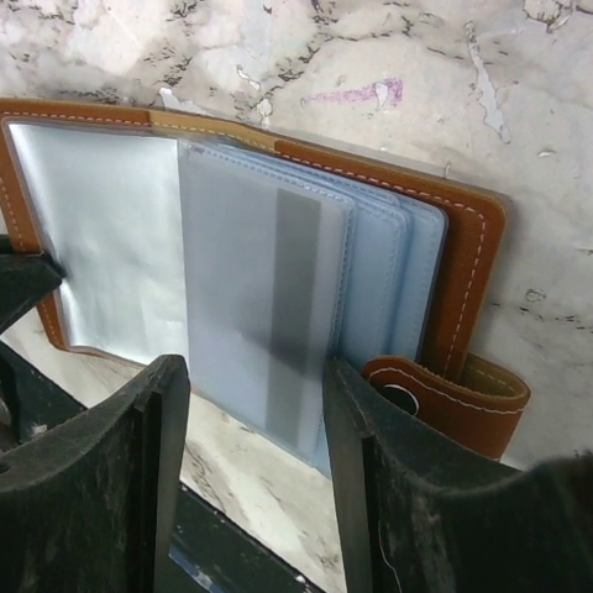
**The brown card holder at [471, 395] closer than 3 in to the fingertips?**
Yes.

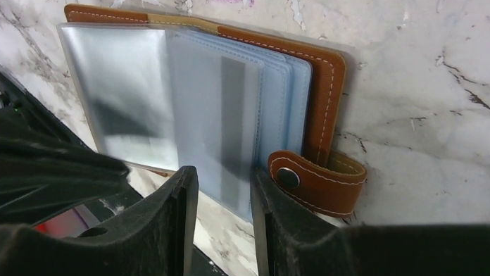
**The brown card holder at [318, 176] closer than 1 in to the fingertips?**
No.

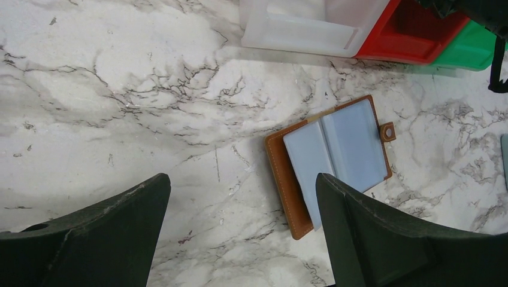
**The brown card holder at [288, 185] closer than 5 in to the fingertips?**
Yes.

